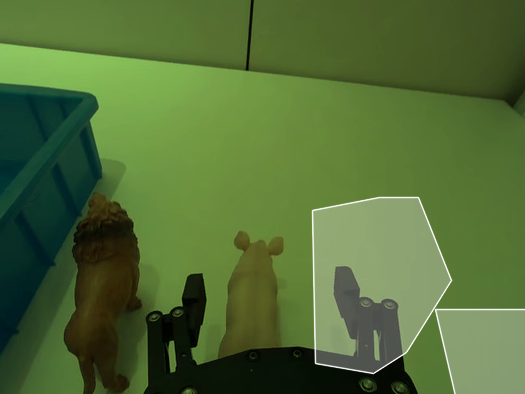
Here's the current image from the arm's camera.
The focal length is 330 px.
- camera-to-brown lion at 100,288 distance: 16 cm
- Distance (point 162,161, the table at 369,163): 22 cm
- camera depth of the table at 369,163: 36 cm
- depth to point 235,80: 47 cm
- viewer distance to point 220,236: 27 cm
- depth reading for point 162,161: 33 cm
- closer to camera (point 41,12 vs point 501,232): point 501,232
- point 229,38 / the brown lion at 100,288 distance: 42 cm
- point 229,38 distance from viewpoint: 48 cm
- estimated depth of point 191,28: 47 cm
